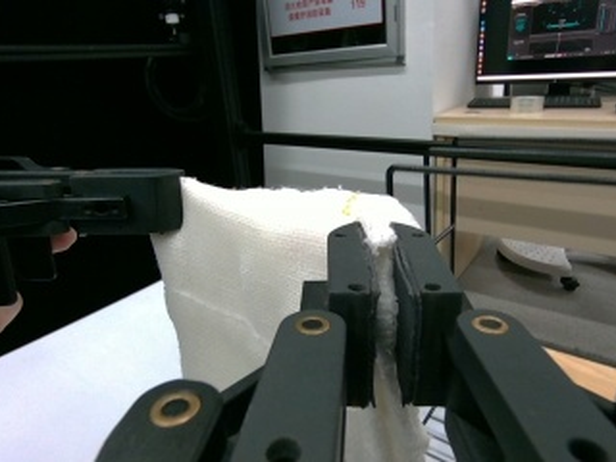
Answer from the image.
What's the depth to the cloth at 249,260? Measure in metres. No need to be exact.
0.15 metres

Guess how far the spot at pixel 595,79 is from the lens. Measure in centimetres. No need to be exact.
144 centimetres

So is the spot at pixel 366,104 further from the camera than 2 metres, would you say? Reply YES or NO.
NO

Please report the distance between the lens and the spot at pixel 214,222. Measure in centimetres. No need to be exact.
17 centimetres

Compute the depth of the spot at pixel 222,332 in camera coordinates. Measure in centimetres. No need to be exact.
17 centimetres

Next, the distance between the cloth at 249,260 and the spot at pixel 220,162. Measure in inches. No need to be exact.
64 inches

